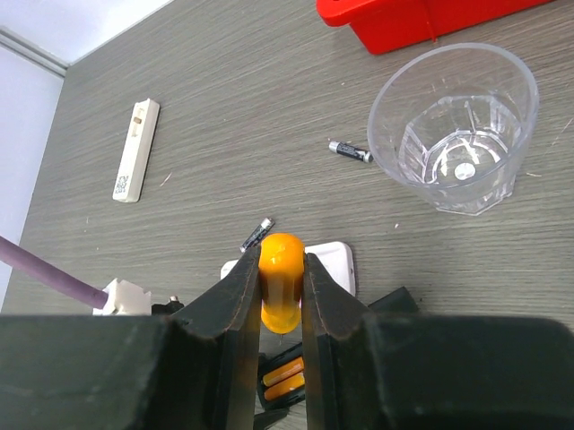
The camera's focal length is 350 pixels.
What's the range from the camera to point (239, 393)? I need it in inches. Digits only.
2.7
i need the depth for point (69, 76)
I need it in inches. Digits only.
29.5
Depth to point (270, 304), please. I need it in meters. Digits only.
0.129
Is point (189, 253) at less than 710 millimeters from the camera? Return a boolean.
true
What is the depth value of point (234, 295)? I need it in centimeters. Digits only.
9.2
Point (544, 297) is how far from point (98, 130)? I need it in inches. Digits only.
25.7
